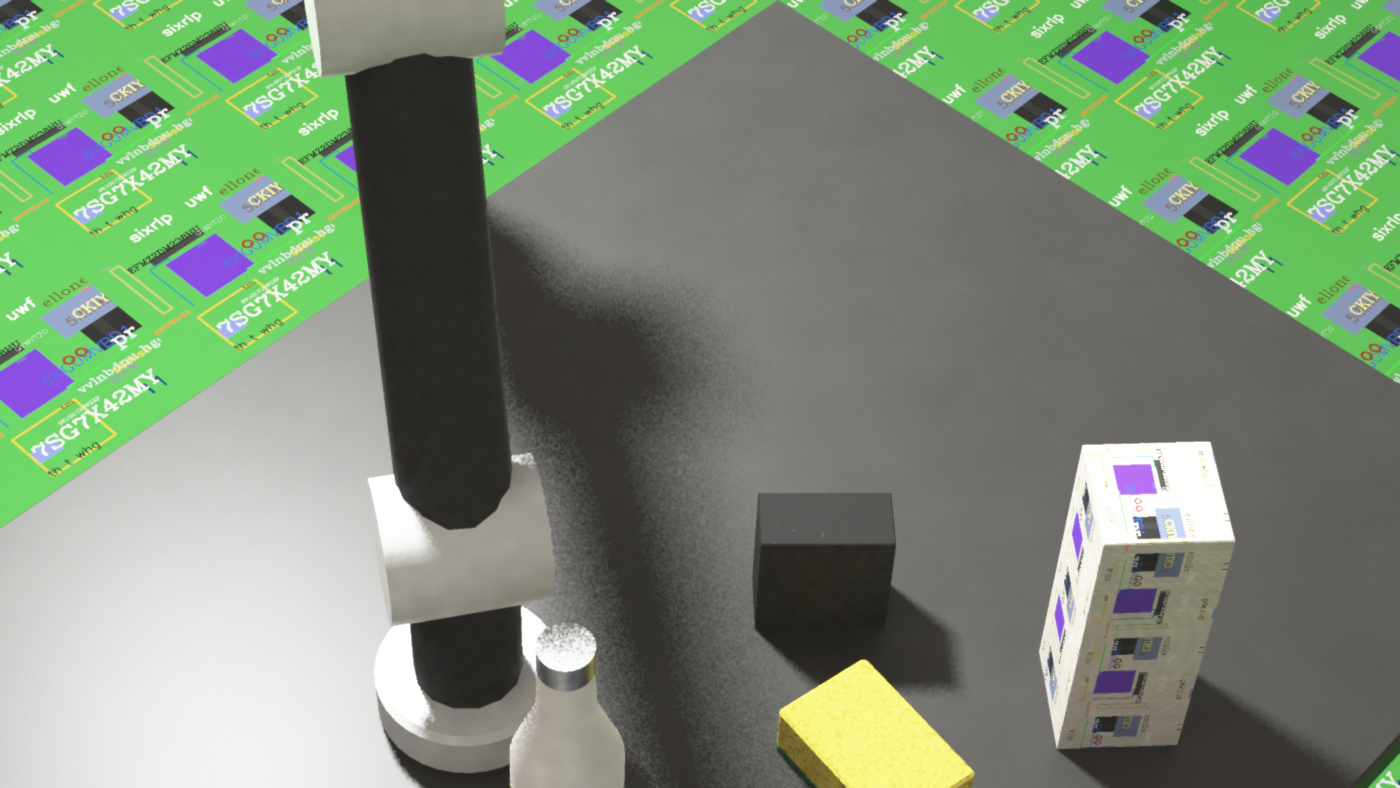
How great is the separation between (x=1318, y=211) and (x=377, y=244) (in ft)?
6.852

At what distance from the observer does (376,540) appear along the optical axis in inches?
57.26

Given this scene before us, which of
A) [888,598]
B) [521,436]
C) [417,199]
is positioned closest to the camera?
[417,199]

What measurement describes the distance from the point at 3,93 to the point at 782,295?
5.826ft

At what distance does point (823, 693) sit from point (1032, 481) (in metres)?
0.245

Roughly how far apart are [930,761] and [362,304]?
52.6 cm

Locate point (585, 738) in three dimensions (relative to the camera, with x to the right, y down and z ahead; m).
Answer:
(-0.058, 0.174, 1.341)

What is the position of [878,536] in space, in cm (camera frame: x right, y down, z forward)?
(10.5, 8.3, 155.1)

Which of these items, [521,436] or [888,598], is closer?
[888,598]

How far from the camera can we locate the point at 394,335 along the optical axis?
1.361 m

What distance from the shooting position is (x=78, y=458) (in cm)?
289.2

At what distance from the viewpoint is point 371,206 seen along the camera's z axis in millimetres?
1329

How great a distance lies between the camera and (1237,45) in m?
3.413

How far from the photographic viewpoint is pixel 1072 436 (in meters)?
1.717

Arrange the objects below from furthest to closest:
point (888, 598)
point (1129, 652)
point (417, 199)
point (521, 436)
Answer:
point (521, 436) → point (888, 598) → point (1129, 652) → point (417, 199)

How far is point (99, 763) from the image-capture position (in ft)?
5.010

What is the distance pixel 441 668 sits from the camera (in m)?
1.493

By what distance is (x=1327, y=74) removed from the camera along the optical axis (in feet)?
11.090

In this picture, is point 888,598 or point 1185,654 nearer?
point 1185,654

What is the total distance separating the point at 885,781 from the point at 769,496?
187mm

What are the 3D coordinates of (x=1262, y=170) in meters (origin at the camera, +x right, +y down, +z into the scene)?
(0.692, -0.275, 3.257)

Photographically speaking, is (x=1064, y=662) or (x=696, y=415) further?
(x=696, y=415)

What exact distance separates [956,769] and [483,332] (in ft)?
1.234
